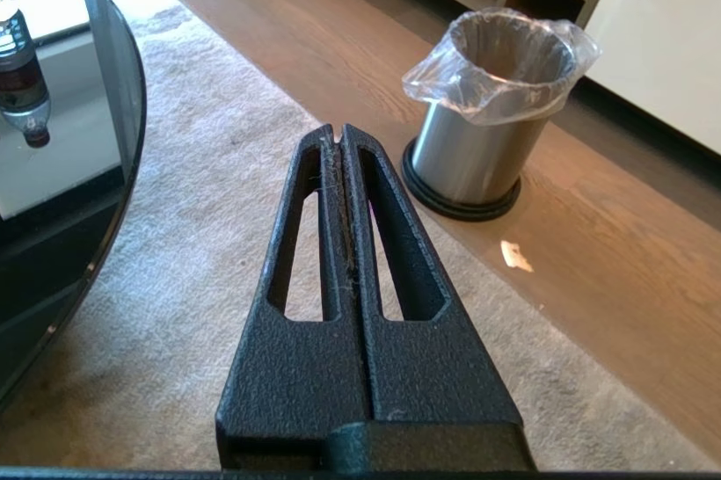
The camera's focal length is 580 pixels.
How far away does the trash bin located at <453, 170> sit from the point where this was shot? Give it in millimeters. 1000 millimeters
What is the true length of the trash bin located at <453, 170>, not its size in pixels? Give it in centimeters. 36.0 centimeters
